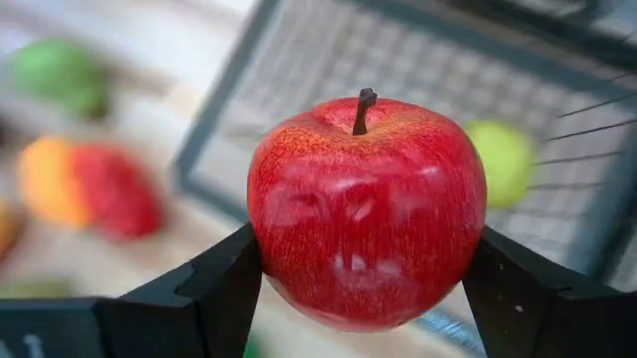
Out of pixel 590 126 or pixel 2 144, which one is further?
pixel 2 144

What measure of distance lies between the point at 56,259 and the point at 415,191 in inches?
17.56

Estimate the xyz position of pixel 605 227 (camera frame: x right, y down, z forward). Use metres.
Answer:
(0.281, 0.046, 0.311)

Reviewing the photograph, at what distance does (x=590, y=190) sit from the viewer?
0.317m

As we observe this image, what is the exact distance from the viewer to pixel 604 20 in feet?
1.037

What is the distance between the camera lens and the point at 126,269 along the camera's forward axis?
0.360 metres

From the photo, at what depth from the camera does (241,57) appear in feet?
1.233

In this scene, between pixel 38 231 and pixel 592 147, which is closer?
pixel 592 147

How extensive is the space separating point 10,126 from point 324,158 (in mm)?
498

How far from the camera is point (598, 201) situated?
31.5 cm

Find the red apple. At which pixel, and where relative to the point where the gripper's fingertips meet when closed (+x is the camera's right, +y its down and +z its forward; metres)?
(363,208), offset (0.001, -0.011, -0.025)

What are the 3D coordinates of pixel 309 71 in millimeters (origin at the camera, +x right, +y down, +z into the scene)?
(-10, -124, 364)

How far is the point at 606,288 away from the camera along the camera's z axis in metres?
0.062

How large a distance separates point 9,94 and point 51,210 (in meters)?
0.189

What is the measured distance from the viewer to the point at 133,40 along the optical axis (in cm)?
39.4

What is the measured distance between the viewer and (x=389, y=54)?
356 mm

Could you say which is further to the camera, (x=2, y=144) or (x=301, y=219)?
(x=2, y=144)

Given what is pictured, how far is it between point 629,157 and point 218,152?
1.399ft
